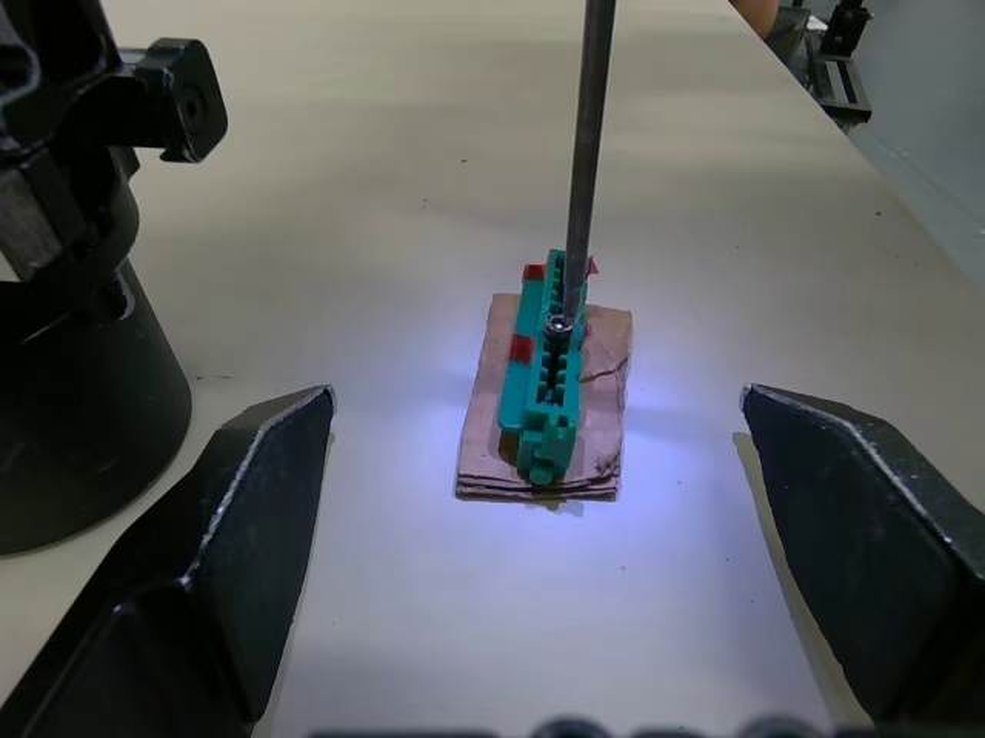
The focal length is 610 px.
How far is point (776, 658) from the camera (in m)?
0.08
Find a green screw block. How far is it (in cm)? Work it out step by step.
Location: (539, 403)
Opposite edges: (507, 362), (581, 372)
Span in pixels = √((581 − 507)² + (372 − 362)²) = 75 px
Actual span ≈ 1.2 cm
Depth = focal length × actual span / span in pixels = 610 × 1.2 / 75 = 9.8 cm
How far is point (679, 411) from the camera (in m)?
0.11
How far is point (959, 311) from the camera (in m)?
0.13
